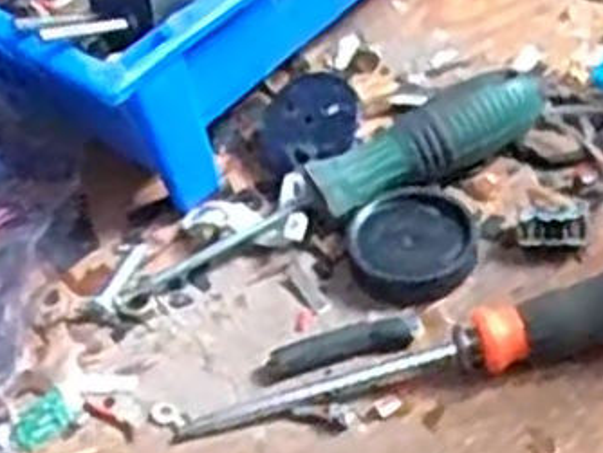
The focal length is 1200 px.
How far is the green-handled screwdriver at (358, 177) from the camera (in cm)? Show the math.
Edge pixels: (126, 307), (539, 88)
Actual span parallel to the image plane: about 19.6 cm
Span in the image = sqrt((539 - 126)^2 + (307 - 88)^2) = 467 px
Distance from the camera = focal length * actual span / span in the image = 1200 * 19.6 / 467 = 50.4 cm
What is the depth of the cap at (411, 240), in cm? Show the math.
Edge pixels: (345, 246), (477, 246)
Actual span parallel to the image plane: about 5.5 cm
Span in the image = 477 - 345 = 132 px
Distance from the camera = focal length * actual span / span in the image = 1200 * 5.5 / 132 = 50.0 cm
